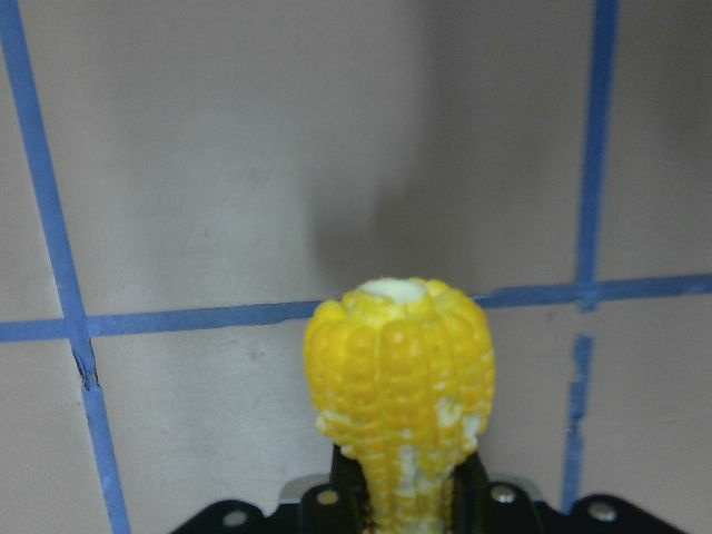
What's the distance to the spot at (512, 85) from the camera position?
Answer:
0.215 meters.
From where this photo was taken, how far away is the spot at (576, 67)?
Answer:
0.213 meters.
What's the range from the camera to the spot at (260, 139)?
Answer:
0.218 meters.
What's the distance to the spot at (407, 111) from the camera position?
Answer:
0.217 meters.
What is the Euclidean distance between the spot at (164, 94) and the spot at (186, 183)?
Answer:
0.037 meters.
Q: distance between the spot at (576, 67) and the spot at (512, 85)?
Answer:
0.027 meters.
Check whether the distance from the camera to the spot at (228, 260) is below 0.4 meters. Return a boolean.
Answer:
True
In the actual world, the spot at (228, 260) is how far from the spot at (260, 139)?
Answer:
0.056 meters.
